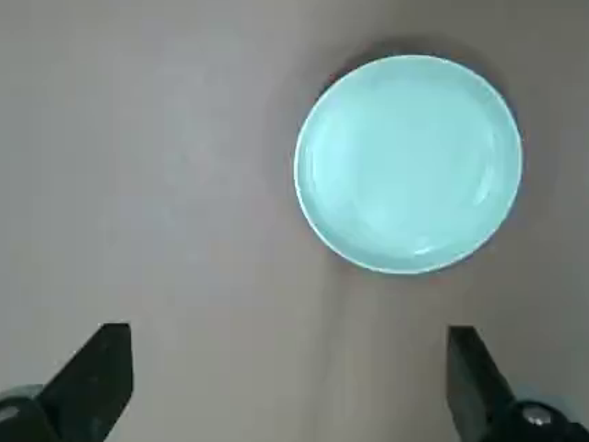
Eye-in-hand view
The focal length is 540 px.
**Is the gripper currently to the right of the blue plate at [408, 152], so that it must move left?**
no

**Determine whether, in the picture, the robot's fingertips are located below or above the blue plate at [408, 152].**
In the picture, the robot's fingertips are below the blue plate at [408, 152].

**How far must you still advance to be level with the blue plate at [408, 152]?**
33.6 cm along the approach axis.

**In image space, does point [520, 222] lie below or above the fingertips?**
Point [520, 222] appears above the fingertips in the photo.

